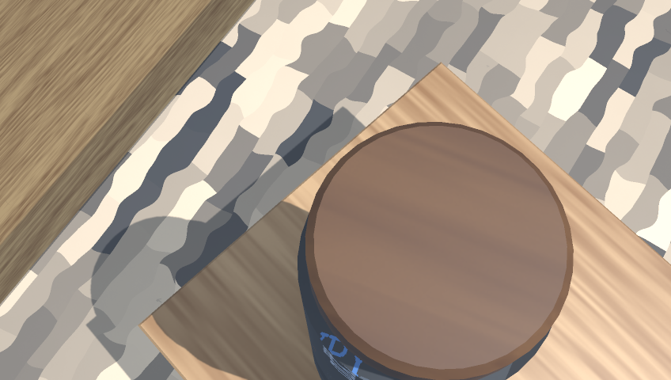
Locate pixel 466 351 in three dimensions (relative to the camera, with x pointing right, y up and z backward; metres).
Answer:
(0.028, -0.034, -0.157)

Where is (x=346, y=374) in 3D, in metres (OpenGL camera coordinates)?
(0.003, -0.047, -0.189)

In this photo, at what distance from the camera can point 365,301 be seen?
16.1 cm

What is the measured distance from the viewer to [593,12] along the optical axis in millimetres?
478

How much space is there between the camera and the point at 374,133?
0.33 metres

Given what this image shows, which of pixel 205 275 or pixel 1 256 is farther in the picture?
pixel 1 256

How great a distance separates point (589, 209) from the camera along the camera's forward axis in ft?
1.03

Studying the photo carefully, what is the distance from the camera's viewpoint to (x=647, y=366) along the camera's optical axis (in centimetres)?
29.2

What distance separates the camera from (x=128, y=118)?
1336mm

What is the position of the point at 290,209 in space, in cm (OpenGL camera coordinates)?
(-1.9, -0.8, -31.5)

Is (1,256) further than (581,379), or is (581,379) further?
(1,256)

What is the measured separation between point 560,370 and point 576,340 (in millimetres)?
14

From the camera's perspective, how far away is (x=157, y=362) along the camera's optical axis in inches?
15.78

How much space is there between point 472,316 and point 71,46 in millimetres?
1367

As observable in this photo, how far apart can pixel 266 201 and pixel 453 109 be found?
0.473 feet

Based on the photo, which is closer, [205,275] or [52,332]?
[205,275]

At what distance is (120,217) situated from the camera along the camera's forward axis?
0.43m

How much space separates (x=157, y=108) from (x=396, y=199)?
4.033 ft

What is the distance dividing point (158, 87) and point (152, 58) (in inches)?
2.50

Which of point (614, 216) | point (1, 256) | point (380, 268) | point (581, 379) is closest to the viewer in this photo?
point (380, 268)

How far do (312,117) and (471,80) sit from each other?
10.2cm

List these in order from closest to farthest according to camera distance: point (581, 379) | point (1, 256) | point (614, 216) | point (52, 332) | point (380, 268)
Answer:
point (380, 268) → point (581, 379) → point (614, 216) → point (52, 332) → point (1, 256)

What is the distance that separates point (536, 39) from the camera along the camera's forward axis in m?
0.47
